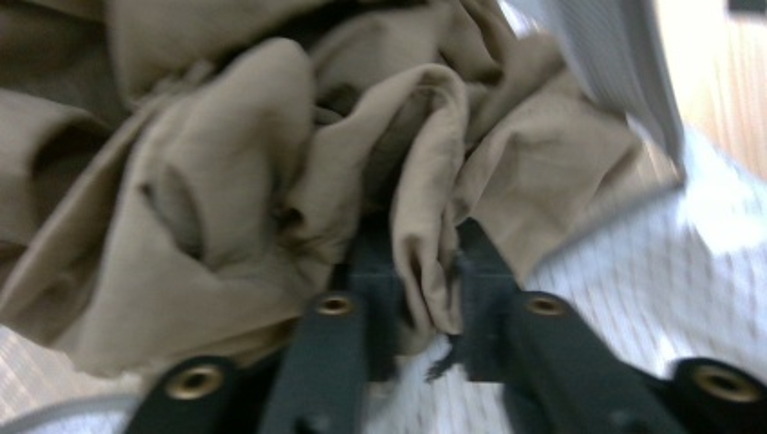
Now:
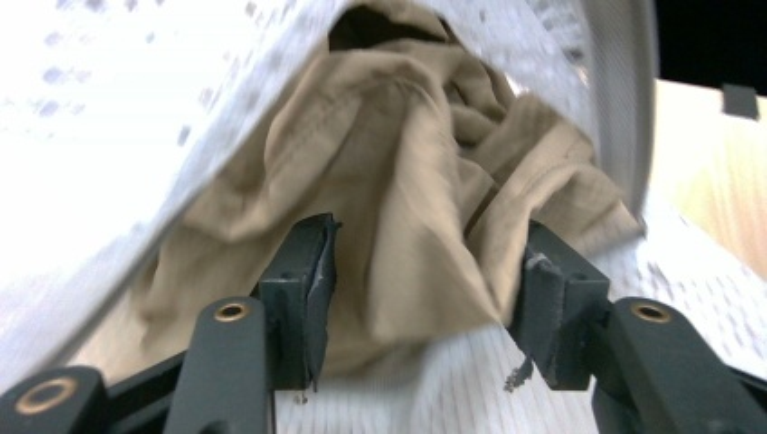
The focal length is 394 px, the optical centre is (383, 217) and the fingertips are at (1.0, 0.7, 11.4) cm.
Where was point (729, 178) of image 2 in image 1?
[731, 83]
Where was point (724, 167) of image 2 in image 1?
[725, 73]
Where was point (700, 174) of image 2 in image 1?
[701, 82]
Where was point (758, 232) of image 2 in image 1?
[761, 137]
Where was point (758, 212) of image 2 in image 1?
[762, 117]
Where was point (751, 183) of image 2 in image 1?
[755, 88]
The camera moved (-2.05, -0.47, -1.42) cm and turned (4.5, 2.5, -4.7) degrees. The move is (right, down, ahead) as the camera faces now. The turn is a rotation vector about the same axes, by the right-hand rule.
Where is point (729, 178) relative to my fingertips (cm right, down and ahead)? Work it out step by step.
Same point in image 1: (731, 83)
Lens distortion: too large to triangulate
Estimated depth ~ 24.9 cm
Right of the camera ~ 22.1 cm
Down from the camera ~ -2.5 cm
Offset = (right, down, depth) - fingertips = (22.1, -2.5, 24.9) - (1.0, 0.7, 11.4) = (21.1, -3.2, 13.5) cm
Between the fingers? no
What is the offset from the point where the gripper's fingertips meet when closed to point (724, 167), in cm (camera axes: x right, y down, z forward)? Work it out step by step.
Same point in image 1: (725, 73)
Lens distortion: too large to triangulate
Estimated depth ~ 25.7 cm
Right of the camera ~ 22.5 cm
Down from the camera ~ -3.3 cm
Offset = (right, down, depth) - fingertips = (22.5, -3.3, 25.7) - (1.0, 0.7, 11.4) = (21.5, -4.0, 14.3) cm
Between the fingers? no
